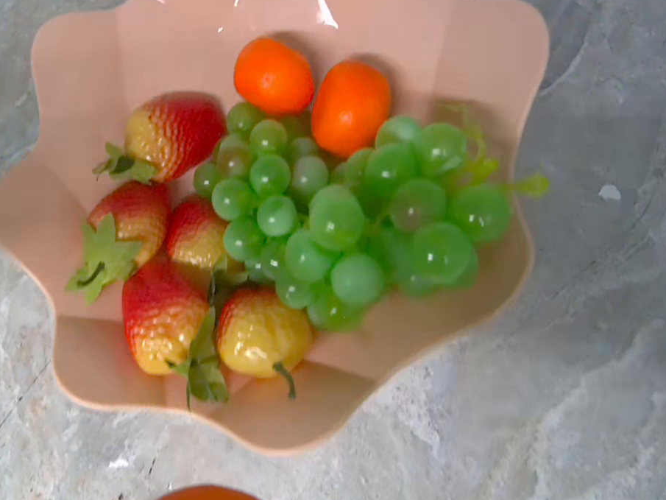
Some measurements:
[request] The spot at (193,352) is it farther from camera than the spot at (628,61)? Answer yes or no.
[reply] No.
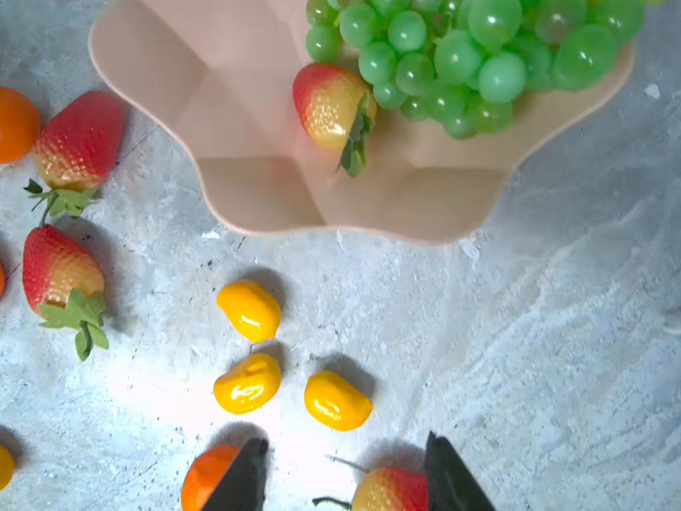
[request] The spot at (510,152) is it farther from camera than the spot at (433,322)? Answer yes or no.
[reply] No.
